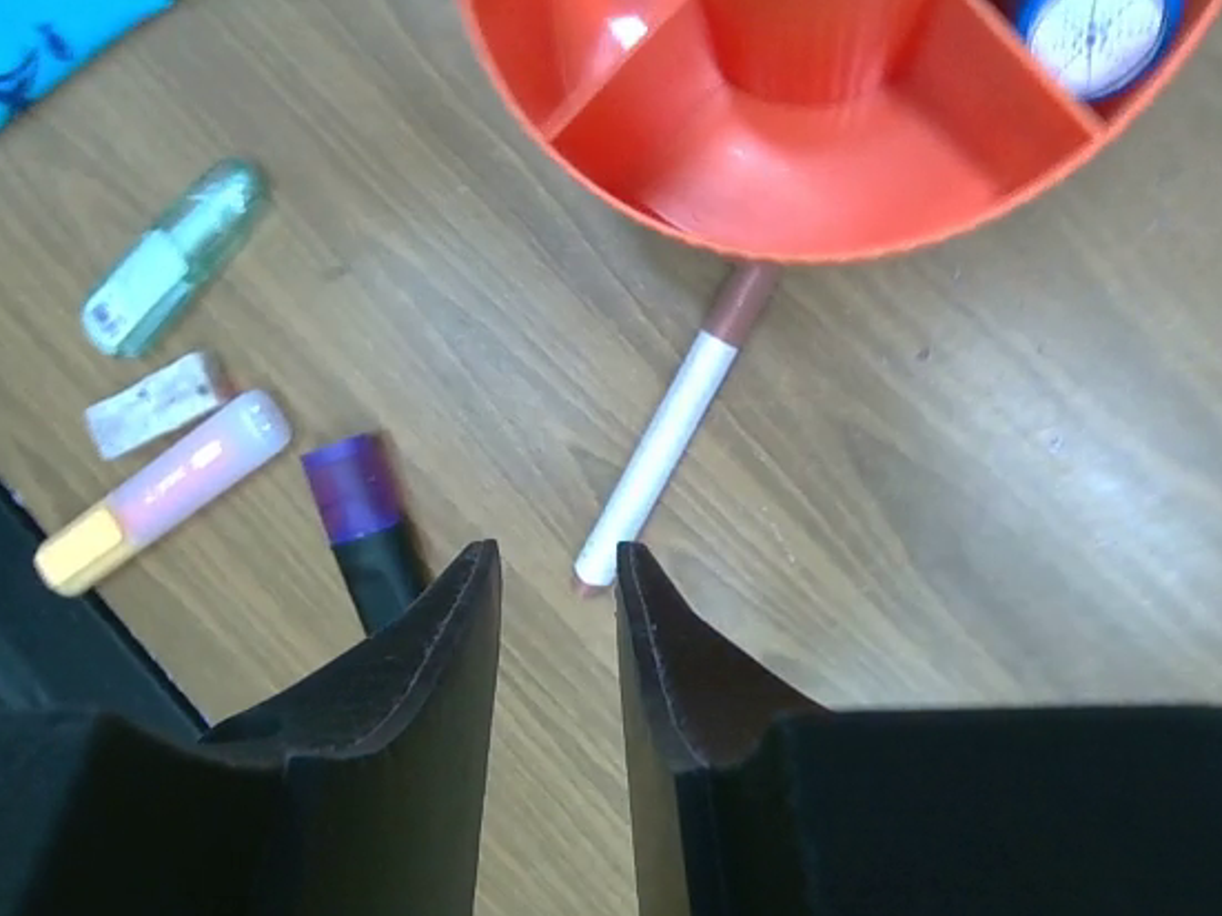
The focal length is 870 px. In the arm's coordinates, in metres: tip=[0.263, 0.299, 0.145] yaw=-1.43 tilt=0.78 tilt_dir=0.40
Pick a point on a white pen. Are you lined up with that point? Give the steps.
White pen: pixel (668, 442)
Spot straight below the gripper: (670, 463)
Offset right in the image: about -0.001 m
Offset up in the image: about 0.006 m
Image right, in the arm's axes = (cos(yaw), sin(yaw)) = (cos(-1.43), sin(-1.43)) = (0.140, -0.990)
Image up, in the arm's axes = (-sin(yaw), cos(yaw)) = (0.990, 0.140)
Move = offset right * image right + offset up * image up = -0.001 * (0.140, -0.990) + 0.006 * (0.990, 0.140) = (0.006, 0.002) m
Goal = tip + move = (0.263, 0.299) + (0.006, 0.002) = (0.269, 0.301) m
Length of the move = sqrt(0.006^2 + 0.002^2) = 0.006 m
Lined up (within 0.02 m)? 0.006 < 0.02, so yes
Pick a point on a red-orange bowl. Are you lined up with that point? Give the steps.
Red-orange bowl: pixel (752, 178)
Spot straight below the gripper: (670, 463)
Offset right in the image: about 0.026 m
Offset up in the image: about 0.082 m
Image right, in the arm's axes = (cos(yaw), sin(yaw)) = (cos(-1.43), sin(-1.43)) = (0.140, -0.990)
Image up, in the arm's axes = (-sin(yaw), cos(yaw)) = (0.990, 0.140)
Move = offset right * image right + offset up * image up = 0.026 * (0.140, -0.990) + 0.082 * (0.990, 0.140) = (0.085, -0.014) m
Goal = tip + move = (0.263, 0.299) + (0.085, -0.014) = (0.348, 0.285) m
Length of the move = sqrt(0.085^2 + (-0.014)^2) = 0.086 m
Lined up (within 0.02 m)? 0.086 >= 0.02, so no
